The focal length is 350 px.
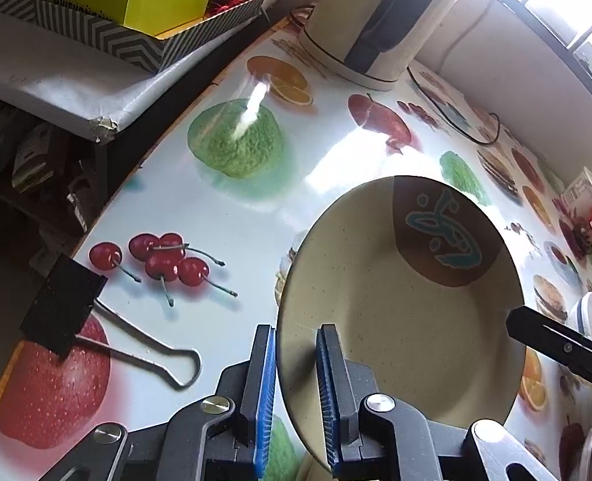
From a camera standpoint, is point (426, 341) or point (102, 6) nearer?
point (426, 341)

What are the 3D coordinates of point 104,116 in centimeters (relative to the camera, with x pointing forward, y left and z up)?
(22.4, 14.2, 9.3)

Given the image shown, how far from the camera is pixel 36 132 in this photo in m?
0.424

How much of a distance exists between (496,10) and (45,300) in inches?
28.63

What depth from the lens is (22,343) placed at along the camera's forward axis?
134 mm

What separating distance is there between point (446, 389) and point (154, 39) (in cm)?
31.5

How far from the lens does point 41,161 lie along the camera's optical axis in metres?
0.393

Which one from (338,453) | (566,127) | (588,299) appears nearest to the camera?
(338,453)

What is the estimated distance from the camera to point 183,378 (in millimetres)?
163

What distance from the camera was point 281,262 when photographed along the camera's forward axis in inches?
8.79

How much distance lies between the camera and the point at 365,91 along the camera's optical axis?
1.289 feet

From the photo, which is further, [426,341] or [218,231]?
[218,231]

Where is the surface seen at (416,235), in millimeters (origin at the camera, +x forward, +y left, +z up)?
(163, -58, 2)

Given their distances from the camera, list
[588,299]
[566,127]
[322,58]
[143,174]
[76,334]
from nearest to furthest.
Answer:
[76,334]
[143,174]
[588,299]
[322,58]
[566,127]

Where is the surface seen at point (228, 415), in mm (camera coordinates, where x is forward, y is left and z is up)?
(74, 16, -41)

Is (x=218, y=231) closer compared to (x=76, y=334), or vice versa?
(x=76, y=334)

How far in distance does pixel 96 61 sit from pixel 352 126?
253mm

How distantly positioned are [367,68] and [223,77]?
17.8 cm

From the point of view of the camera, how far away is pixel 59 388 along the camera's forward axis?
0.132 m

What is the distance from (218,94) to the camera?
11.03 inches

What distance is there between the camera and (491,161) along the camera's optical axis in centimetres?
46.8

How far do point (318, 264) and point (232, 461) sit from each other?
0.084m

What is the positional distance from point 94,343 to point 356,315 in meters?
0.128
